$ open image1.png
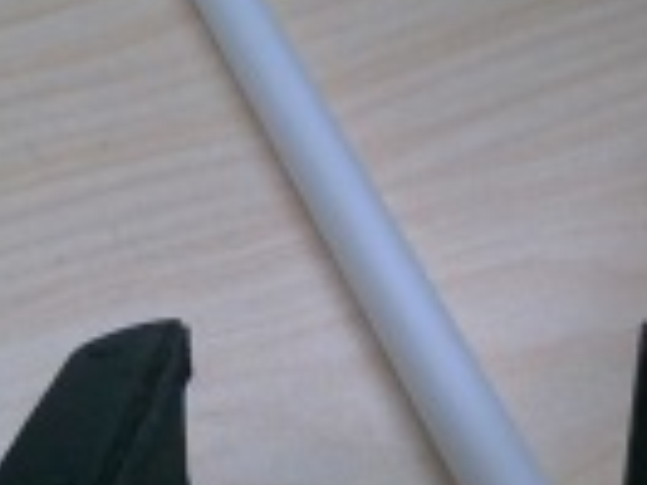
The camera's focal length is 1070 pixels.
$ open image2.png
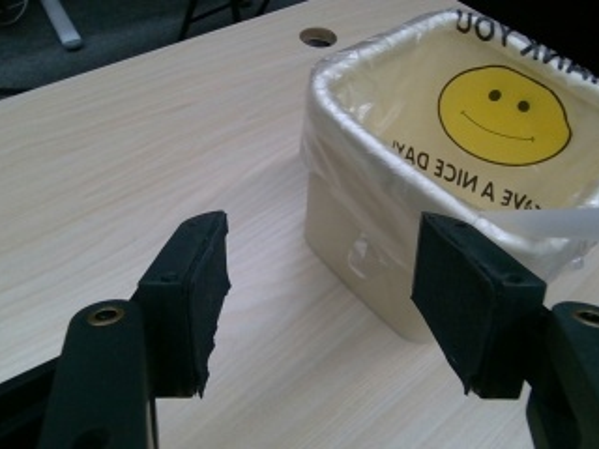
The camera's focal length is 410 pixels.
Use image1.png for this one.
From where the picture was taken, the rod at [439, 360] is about 170 millimetres away.
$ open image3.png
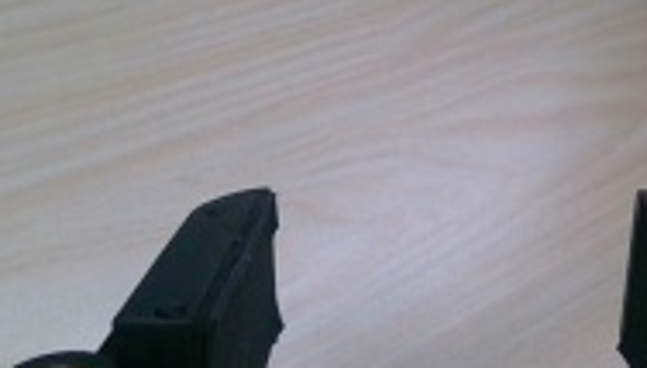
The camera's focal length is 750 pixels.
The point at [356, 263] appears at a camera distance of 203 millimetres.
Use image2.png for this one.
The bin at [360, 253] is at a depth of 242 millimetres.
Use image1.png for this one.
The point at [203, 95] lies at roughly 208 millimetres from the camera.
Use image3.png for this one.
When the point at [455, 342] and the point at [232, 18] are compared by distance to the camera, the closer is the point at [455, 342].
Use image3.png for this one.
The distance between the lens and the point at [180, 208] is 214 millimetres.
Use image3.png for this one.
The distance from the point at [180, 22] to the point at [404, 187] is 99 millimetres.
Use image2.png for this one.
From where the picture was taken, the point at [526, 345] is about 75 millimetres away.
